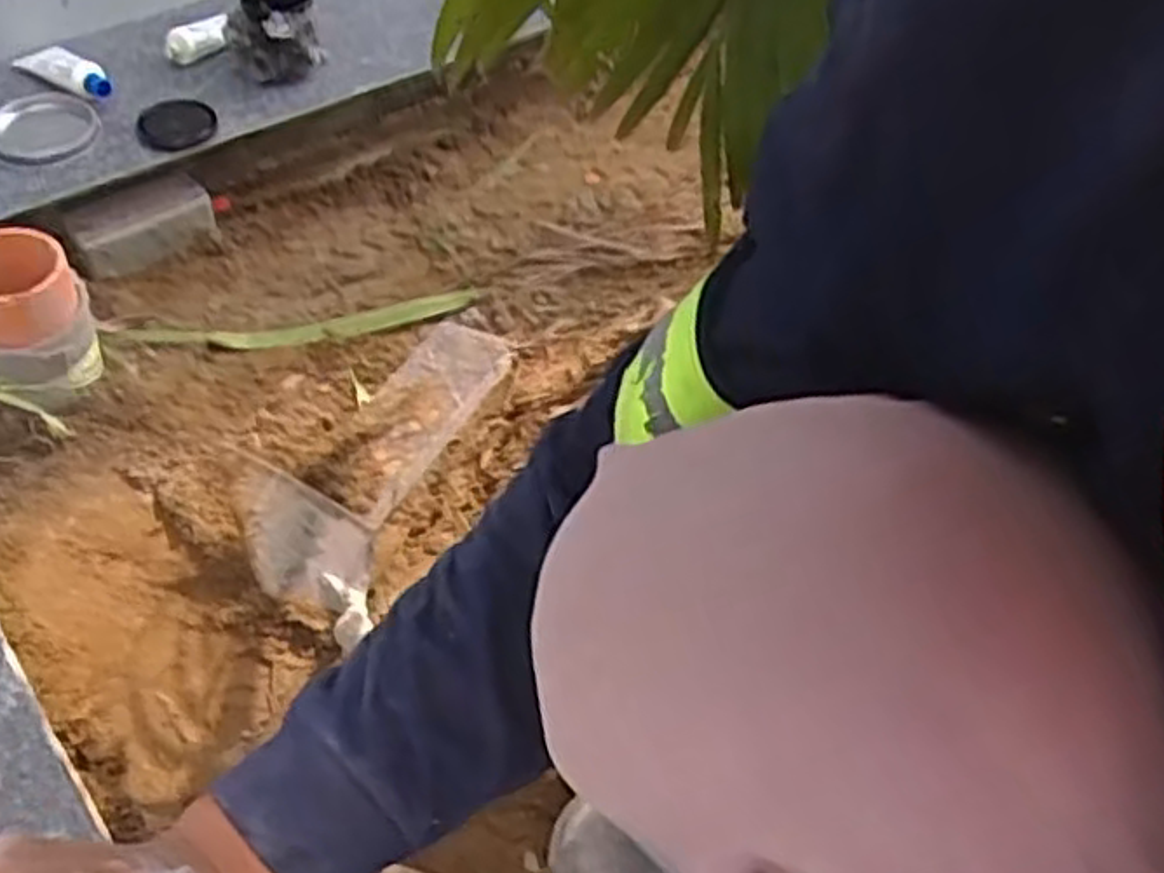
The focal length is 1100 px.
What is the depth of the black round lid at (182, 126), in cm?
90.6
